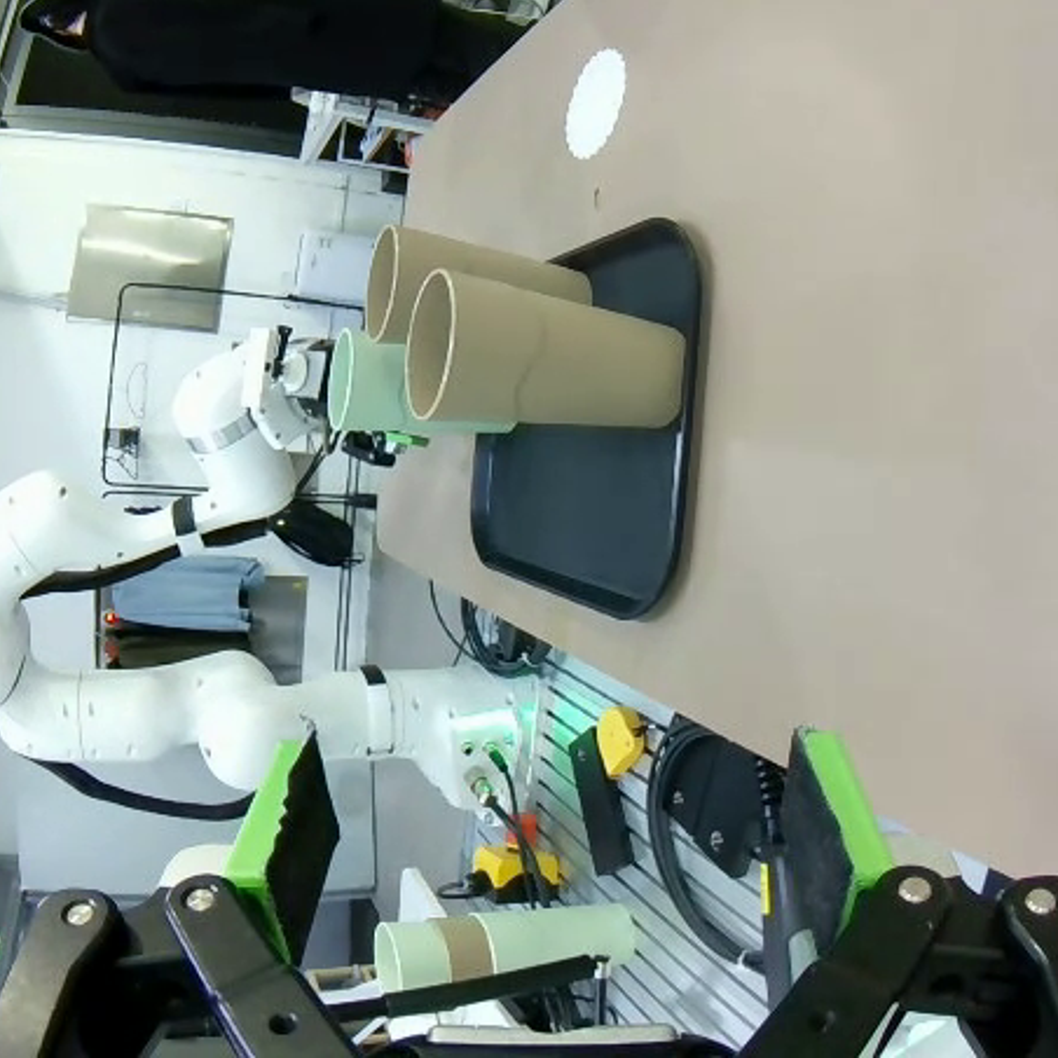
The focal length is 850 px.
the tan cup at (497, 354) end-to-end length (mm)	168
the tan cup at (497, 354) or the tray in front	tan cup
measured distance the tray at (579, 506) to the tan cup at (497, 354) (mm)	211
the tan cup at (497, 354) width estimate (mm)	72
